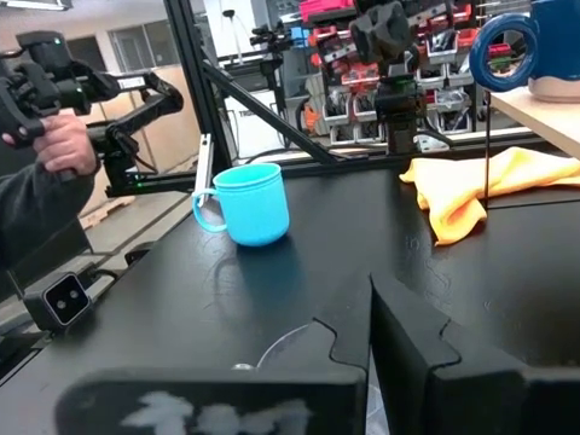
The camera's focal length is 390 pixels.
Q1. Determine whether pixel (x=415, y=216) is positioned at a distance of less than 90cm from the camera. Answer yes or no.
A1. yes

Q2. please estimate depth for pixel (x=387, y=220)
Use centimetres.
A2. Its depth is about 52.1cm.

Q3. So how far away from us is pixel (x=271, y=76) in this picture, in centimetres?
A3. The camera is 325.3cm from pixel (x=271, y=76).

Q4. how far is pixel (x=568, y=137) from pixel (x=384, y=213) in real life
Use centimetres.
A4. Looks like 31.1cm.

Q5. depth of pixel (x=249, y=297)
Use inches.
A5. I'd estimate 16.5in.

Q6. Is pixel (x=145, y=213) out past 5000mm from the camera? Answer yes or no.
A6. no

